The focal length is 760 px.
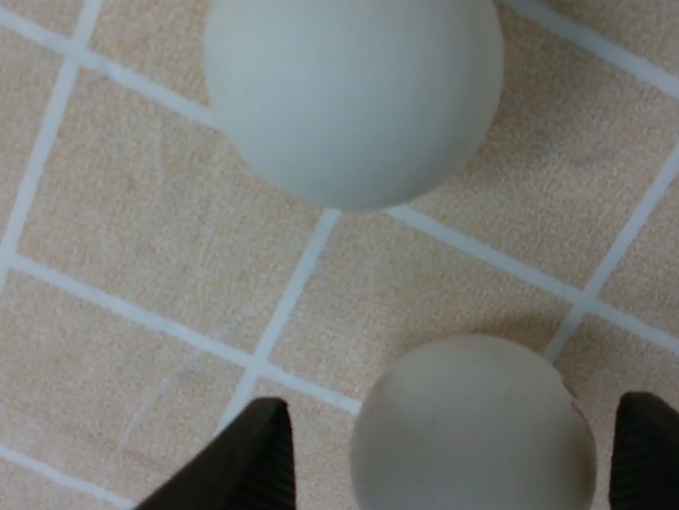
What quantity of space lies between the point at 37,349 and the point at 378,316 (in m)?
0.06

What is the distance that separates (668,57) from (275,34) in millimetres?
67

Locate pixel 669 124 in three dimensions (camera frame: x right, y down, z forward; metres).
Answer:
(0.055, -0.022, 0.123)

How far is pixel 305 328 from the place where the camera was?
14.2cm

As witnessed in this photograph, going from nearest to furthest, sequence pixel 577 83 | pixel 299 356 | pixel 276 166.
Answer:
pixel 276 166
pixel 577 83
pixel 299 356

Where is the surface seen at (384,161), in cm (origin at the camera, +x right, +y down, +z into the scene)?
(0.6, -1.2, 9.6)

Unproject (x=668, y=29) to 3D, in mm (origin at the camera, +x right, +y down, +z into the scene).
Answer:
(53, -36, 118)

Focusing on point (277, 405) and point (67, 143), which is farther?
point (67, 143)

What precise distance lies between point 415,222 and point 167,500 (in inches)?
2.53

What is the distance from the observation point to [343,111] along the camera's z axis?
0.09 metres

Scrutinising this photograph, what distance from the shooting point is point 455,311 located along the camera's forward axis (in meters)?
0.14

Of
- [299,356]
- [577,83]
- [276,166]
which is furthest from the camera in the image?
[299,356]

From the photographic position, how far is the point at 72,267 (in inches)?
5.62

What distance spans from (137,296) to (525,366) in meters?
0.07

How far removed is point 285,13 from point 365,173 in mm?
21

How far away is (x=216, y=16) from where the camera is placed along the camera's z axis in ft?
0.32

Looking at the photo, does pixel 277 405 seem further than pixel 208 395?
No

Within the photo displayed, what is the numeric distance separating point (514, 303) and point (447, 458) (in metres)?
0.04

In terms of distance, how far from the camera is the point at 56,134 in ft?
0.44

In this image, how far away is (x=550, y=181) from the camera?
5.04 inches

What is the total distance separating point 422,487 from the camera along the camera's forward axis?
0.11m

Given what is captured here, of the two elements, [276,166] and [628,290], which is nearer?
[276,166]

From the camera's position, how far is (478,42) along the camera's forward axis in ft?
0.31
